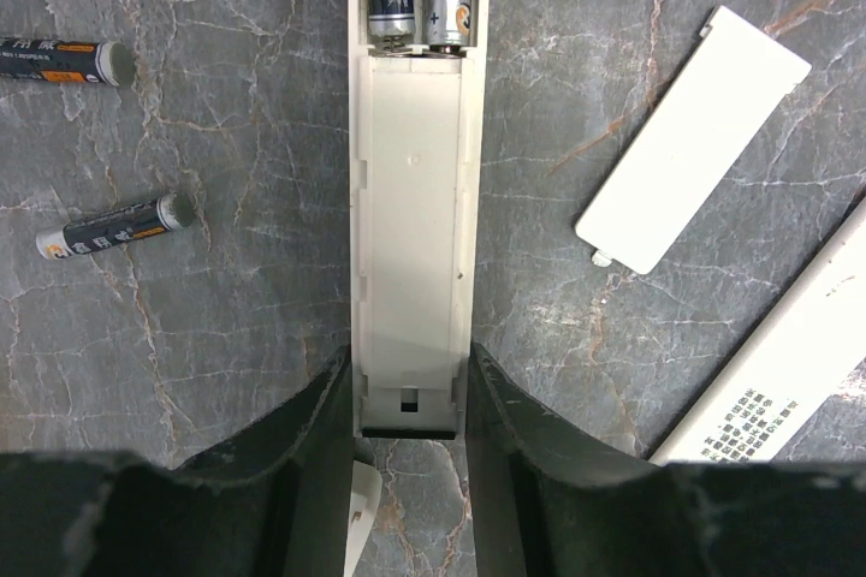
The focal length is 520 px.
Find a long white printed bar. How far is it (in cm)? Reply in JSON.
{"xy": [743, 71], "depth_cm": 12.2}
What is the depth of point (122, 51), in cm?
12.9
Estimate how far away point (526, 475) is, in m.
0.065
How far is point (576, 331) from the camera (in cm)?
14.7
